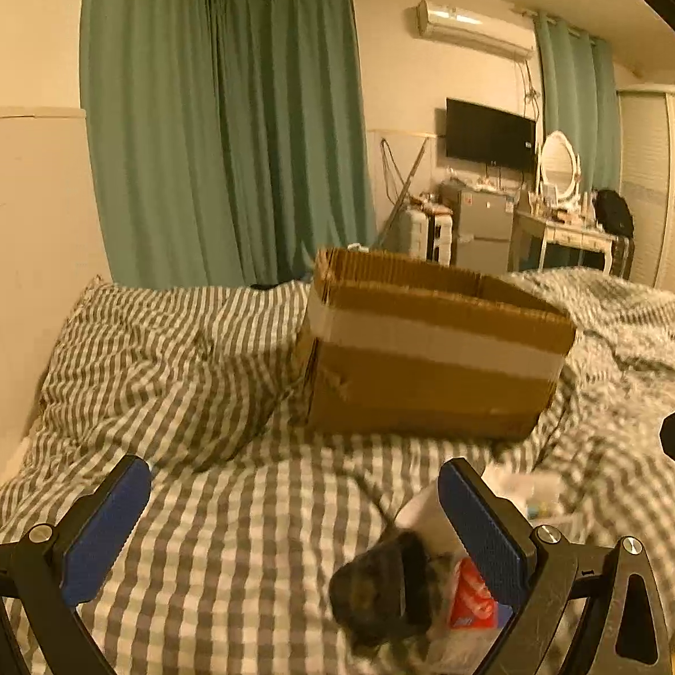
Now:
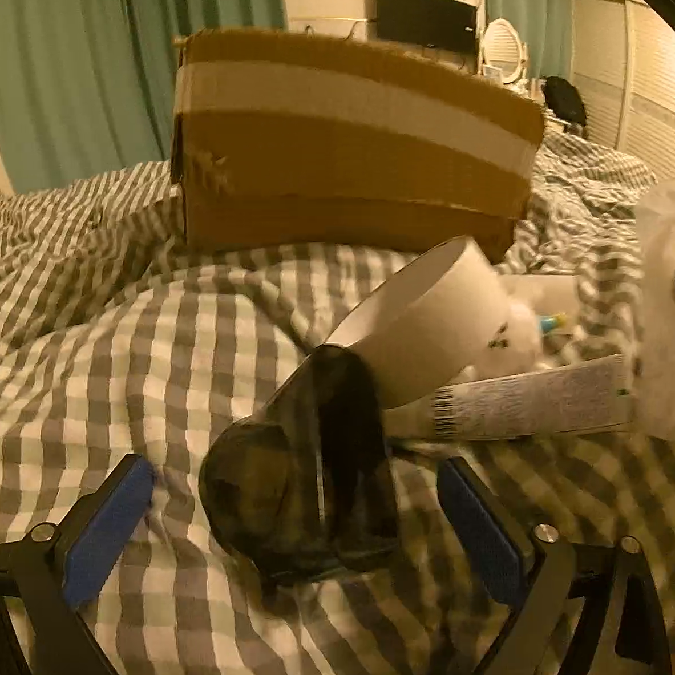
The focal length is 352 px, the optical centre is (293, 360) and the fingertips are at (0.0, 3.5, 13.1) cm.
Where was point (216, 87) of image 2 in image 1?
[349, 328]
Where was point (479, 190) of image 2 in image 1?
[514, 397]
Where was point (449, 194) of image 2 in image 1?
[492, 403]
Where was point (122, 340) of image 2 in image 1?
[283, 505]
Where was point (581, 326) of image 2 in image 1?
[562, 505]
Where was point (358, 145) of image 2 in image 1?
[436, 374]
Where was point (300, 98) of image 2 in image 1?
[403, 342]
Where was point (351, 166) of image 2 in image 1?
[429, 388]
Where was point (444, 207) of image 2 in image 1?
[486, 413]
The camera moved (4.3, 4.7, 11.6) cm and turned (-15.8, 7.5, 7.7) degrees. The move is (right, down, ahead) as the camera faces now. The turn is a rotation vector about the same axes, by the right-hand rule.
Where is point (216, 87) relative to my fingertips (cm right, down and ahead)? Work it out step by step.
In image 1: (349, 328)
Lens distortion: too large to triangulate
Depth: about 14.8 cm
Right of the camera: about -4.3 cm
Down from the camera: about -15.2 cm
Offset = (right, down, depth) - fingertips = (-4.3, -15.2, 14.8) - (0.0, 3.5, 13.1) = (-4.3, -18.7, 1.7) cm
Is that point where the fingertips would close? no
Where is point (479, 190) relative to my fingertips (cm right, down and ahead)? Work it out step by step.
In image 1: (514, 397)
Lens distortion: too large to triangulate
Depth: about 21.4 cm
Right of the camera: about 13.9 cm
Down from the camera: about -12.7 cm
Offset = (right, down, depth) - fingertips = (13.9, -12.7, 21.4) - (0.0, 3.5, 13.1) = (13.9, -16.2, 8.3) cm
Is that point where the fingertips would close? no
